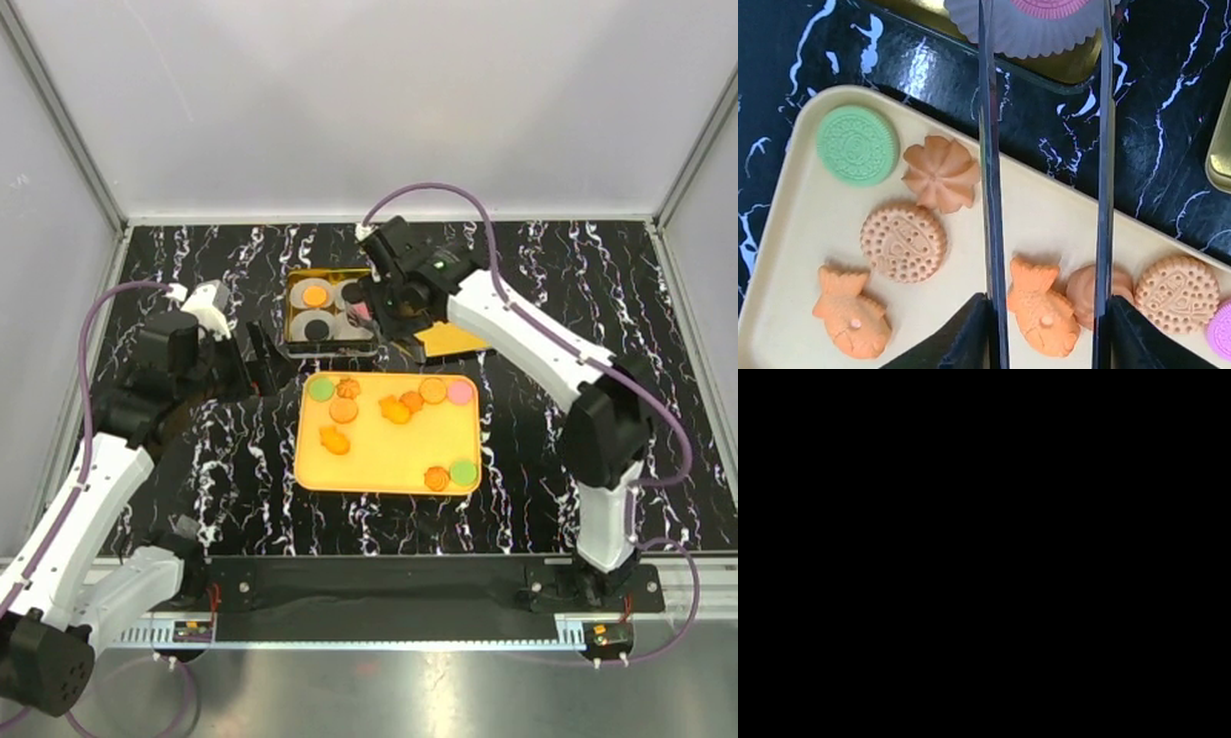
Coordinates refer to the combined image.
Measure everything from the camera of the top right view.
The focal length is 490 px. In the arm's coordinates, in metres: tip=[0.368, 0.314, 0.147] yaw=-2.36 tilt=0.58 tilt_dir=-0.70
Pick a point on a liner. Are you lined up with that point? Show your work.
Liner: pixel (1026, 32)
Going straight down, the gripper lands at: (1065, 208)
Offset right in the image ≈ -0.014 m
Offset up in the image ≈ 0.088 m
Image right, in the arm's axes = (cos(yaw), sin(yaw)) = (cos(-2.36), sin(-2.36)) = (-0.710, -0.704)
Image up, in the arm's axes = (-sin(yaw), cos(yaw)) = (0.704, -0.710)
Move = offset right × image right + offset up × image up = -0.014 × (-0.710, -0.704) + 0.088 × (0.704, -0.710) = (0.072, -0.053) m
Goal = tip + move = (0.368, 0.314) + (0.072, -0.053) = (0.440, 0.261) m
Length of the move = √(0.072² + (-0.053)²) = 0.089 m
Lined up (within 0.02 m)? 0.089 ≥ 0.02, so no
